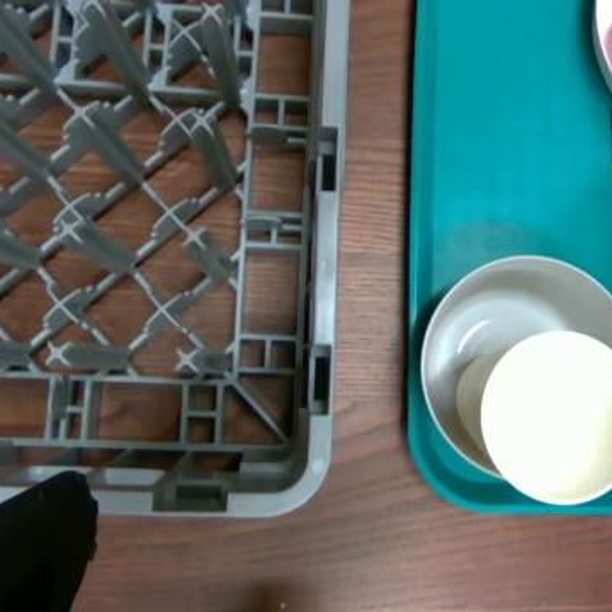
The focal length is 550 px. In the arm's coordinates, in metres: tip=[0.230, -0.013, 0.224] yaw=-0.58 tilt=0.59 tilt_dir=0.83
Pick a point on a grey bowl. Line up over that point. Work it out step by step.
Grey bowl: at (526, 296)
Where the gripper would land: (322, 430)
Offset right in the picture ≈ 0.121 m
Offset up in the picture ≈ 0.070 m
Picture right, in the arm's axes = (cos(yaw), sin(yaw)) = (cos(-0.58), sin(-0.58)) = (0.836, -0.548)
Picture up, in the arm's axes = (-sin(yaw), cos(yaw)) = (0.548, 0.836)
Move = offset right × picture right + offset up × picture up = 0.121 × (0.836, -0.548) + 0.070 × (0.548, 0.836) = (0.140, -0.008) m
New position = tip + move = (0.230, -0.013) + (0.140, -0.008) = (0.370, -0.021) m
Length of the move = √(0.140² + (-0.008)²) = 0.140 m
Already lined up (within 0.02 m)? 0.140 ≥ 0.02, so no
